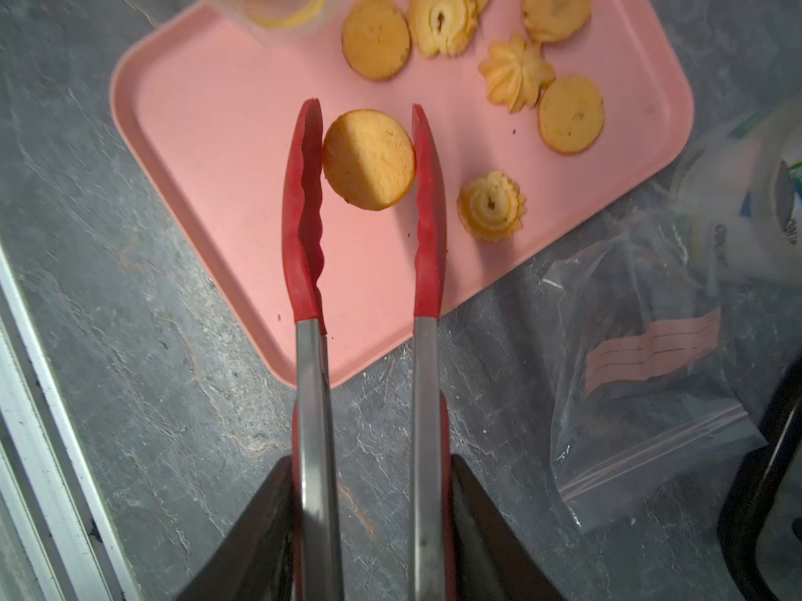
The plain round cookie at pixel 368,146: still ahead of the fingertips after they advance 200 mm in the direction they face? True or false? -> False
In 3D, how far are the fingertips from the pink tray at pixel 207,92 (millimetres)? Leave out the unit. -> 222
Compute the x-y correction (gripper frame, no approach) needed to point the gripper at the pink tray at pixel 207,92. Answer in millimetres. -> 102 left, then 97 up
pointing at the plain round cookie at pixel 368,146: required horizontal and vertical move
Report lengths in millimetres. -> 3 left, then 75 up
